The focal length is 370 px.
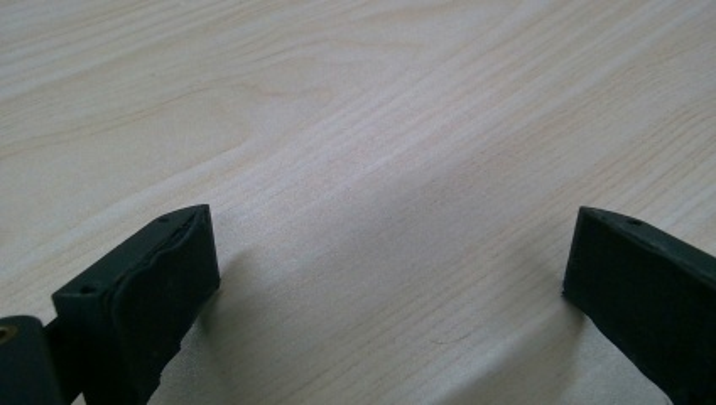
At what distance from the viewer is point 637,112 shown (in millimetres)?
123

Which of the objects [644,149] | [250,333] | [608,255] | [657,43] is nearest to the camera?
[608,255]

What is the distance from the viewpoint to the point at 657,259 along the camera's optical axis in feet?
0.21

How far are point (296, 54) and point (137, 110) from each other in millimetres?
59

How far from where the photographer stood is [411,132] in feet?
0.40

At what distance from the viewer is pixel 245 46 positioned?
13.9cm

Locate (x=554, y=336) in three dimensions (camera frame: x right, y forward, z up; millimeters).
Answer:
(50, 93, -34)

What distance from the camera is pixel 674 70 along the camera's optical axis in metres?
0.13

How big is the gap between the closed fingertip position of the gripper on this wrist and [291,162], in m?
0.04

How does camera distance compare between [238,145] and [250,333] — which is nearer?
[250,333]

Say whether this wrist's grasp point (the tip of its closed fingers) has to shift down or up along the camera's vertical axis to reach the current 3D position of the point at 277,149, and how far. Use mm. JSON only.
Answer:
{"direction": "up", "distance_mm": 25}

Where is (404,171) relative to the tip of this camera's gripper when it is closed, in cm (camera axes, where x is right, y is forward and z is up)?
(0.5, 0.1, 1.7)

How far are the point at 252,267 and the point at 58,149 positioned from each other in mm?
80

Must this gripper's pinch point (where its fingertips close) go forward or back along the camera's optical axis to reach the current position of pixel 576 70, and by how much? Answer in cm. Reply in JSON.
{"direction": "forward", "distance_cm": 1.8}

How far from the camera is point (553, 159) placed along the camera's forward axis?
115 millimetres

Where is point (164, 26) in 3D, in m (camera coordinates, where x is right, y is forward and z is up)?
(-0.077, 0.144, 0.070)

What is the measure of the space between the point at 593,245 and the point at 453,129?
5.8cm

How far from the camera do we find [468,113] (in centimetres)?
12.3

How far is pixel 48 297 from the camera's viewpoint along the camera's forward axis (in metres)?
0.10

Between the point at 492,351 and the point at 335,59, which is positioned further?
the point at 335,59

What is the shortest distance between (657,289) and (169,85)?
0.15 metres

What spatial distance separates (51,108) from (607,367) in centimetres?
18.7

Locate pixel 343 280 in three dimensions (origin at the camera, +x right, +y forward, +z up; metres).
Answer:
(-0.004, 0.100, -0.021)

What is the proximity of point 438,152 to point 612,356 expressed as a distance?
0.234ft

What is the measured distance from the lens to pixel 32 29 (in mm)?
144

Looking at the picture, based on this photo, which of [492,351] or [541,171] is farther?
[541,171]

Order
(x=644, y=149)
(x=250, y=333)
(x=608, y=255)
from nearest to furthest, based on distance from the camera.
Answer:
(x=608, y=255), (x=250, y=333), (x=644, y=149)
